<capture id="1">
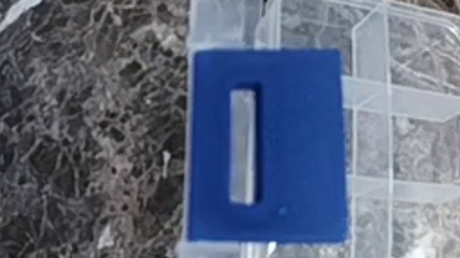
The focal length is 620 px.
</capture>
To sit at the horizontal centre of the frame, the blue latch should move left.
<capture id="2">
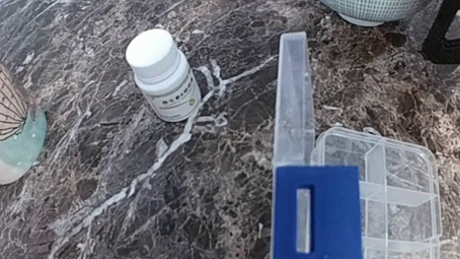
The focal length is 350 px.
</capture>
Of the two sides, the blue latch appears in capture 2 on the right.
